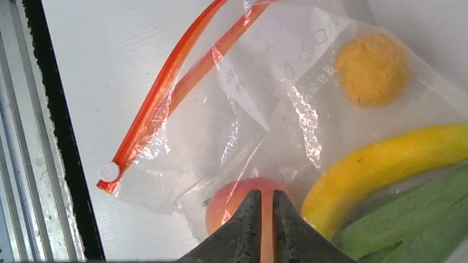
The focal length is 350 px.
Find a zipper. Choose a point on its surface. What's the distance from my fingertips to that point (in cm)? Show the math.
Where the fingertips would meet: pixel (265, 197), depth ≈ 14.9 cm
Zipper: pixel (159, 105), depth ≈ 25.5 cm
Forward = object depth - fingertip depth = 25.5 - 14.9 = 10.6 cm
Right of the fingertips ≈ -7.8 cm
Down from the fingertips ≈ -5.4 cm
Distance = √(forward² + right² + down²) = √(10.6² + (-7.8)² + (-5.4)²) = 14.2 cm
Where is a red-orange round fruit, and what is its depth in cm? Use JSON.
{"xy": [225, 201], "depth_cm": 26.6}
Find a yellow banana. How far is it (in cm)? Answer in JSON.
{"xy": [385, 162], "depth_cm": 26.6}
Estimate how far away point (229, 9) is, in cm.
24.4
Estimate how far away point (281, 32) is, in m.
0.25
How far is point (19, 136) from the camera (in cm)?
38.9
